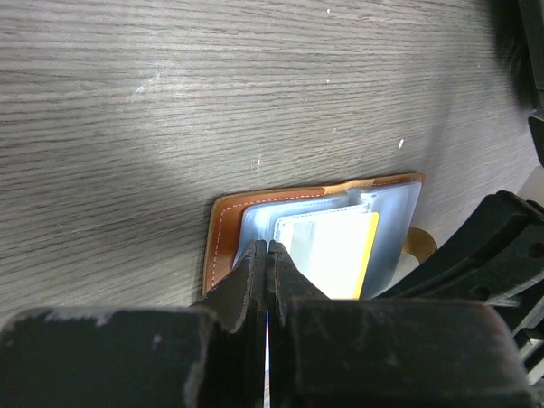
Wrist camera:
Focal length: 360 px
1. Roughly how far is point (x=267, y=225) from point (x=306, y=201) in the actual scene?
2.2 cm
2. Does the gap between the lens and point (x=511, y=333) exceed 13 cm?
Yes
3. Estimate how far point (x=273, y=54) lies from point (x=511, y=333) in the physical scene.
17.4 cm
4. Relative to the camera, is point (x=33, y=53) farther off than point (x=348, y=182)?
No
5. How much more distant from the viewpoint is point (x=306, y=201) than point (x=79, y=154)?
6.0 cm
